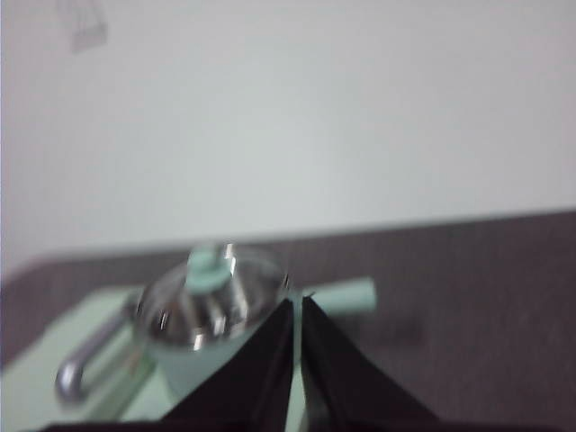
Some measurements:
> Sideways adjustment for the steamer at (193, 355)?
Should be 8.7 centimeters left.
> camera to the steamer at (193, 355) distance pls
Its depth is about 34.9 centimeters.
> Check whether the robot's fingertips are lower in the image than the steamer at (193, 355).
No.
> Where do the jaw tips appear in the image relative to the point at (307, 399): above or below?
In the image, the jaw tips are above the point at (307, 399).
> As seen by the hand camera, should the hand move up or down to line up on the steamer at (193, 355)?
Down, in the camera frame.
